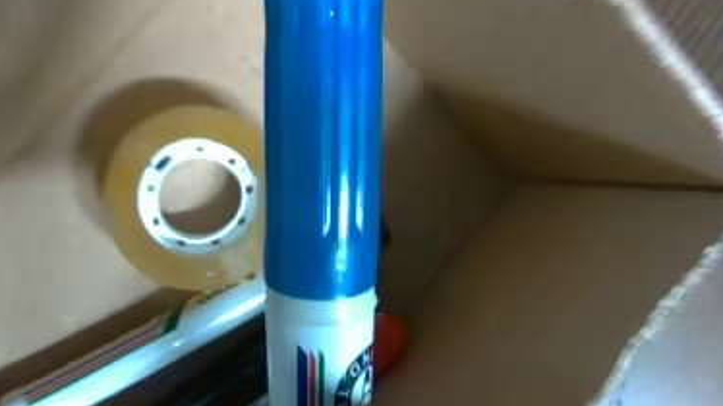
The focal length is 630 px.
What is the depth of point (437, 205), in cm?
21.8
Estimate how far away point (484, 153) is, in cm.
21.9
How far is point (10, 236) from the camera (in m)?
0.191
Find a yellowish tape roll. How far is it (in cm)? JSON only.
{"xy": [194, 260], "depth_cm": 18.7}
